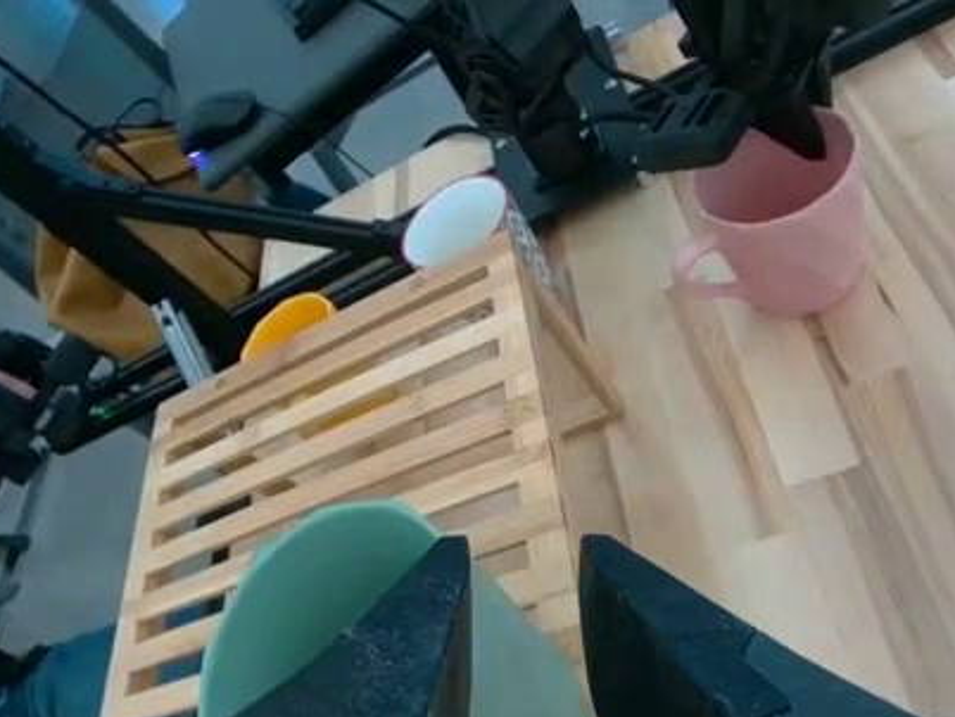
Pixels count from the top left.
Are the gripper fingertips closer than 66 centimetres to the pink mug at column 785, row 233? Write 1 for yes and 0 for no.
Answer:
1
vertical offset of the green mug at column 336, row 561 from the tool axis in the gripper's frame, in centimetres?
Answer:
6.0 centimetres down
Determine the left-right offset of the green mug at column 336, row 561 from the fingertips. Use centimetres.
Answer:
4.7 centimetres left
